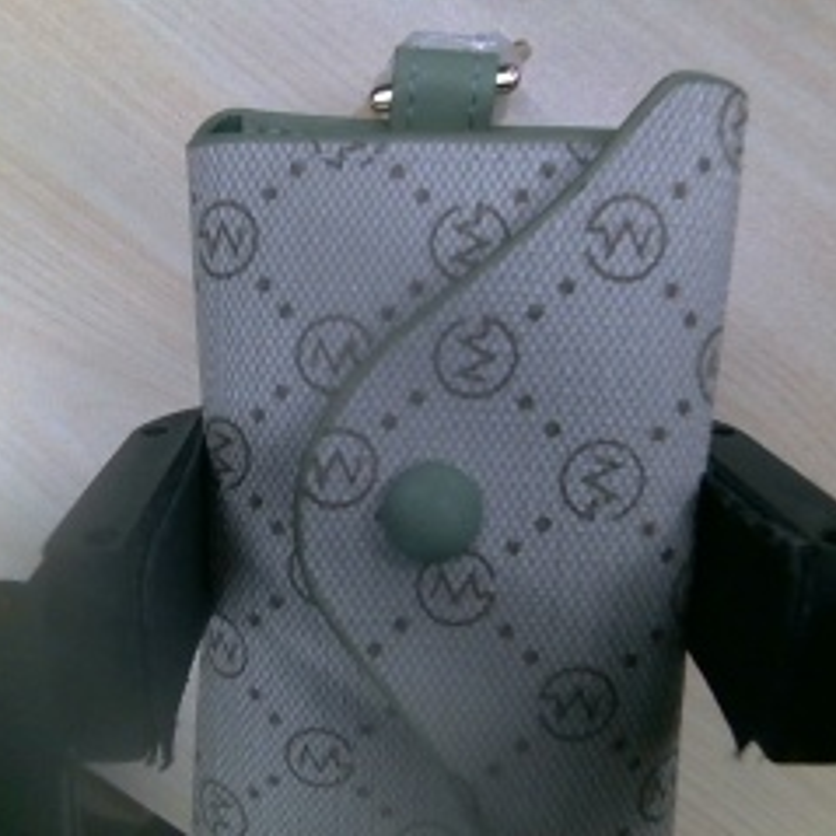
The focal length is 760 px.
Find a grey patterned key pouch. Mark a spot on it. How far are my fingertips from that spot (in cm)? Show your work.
Where the fingertips would meet: at (419, 460), depth ≈ 11.2 cm
Grey patterned key pouch: at (459, 267), depth ≈ 7.1 cm
Forward = object depth − fingertip depth = 7.1 − 11.2 = -4.1 cm
Right of the fingertips ≈ 0.1 cm
Down from the fingertips ≈ -2.0 cm
Straight-line distance = √(forward² + right² + down²) = √((-4.1)² + 0.1² + (-2.0)²) = 4.6 cm
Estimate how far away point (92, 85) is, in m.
0.139
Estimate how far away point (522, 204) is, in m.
0.070
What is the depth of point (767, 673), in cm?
7.0
